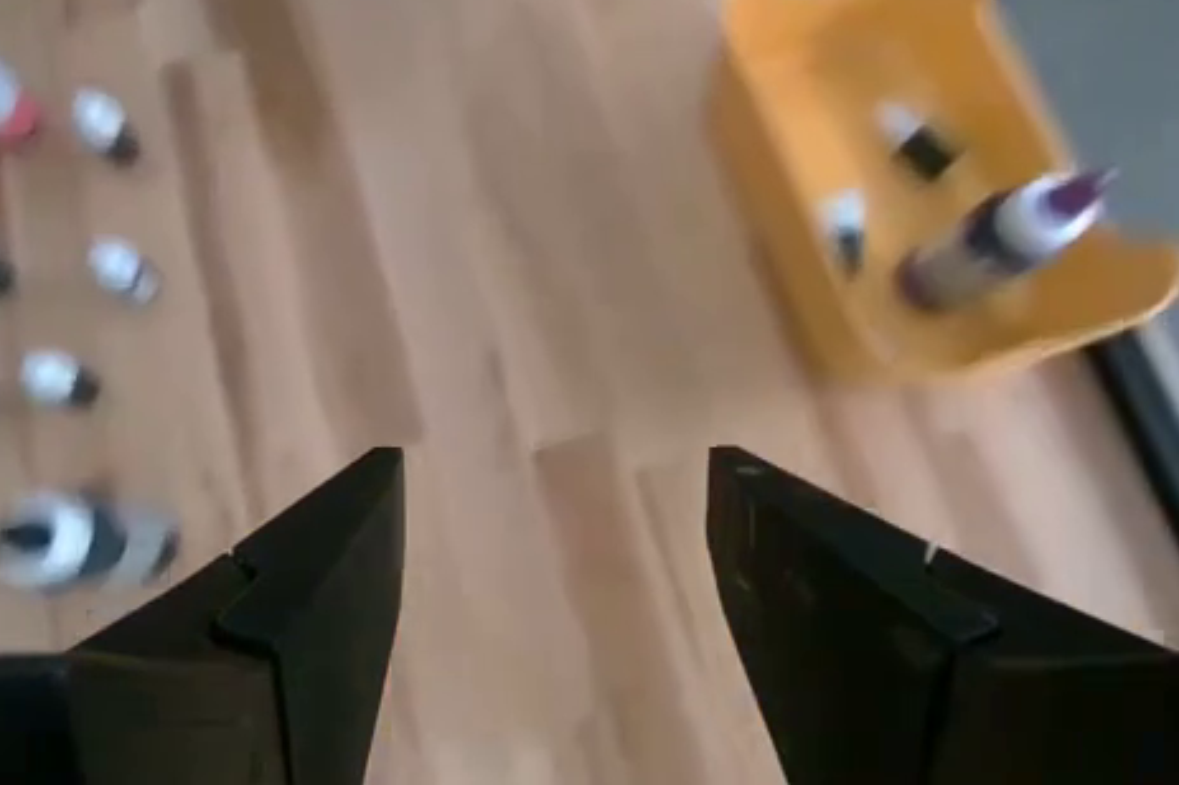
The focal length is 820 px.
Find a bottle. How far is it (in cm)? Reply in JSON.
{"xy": [1027, 222], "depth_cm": 31.8}
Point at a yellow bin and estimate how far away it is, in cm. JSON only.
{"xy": [860, 19], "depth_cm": 42.2}
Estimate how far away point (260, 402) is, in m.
0.389
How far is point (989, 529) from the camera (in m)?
0.380
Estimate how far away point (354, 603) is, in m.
0.078
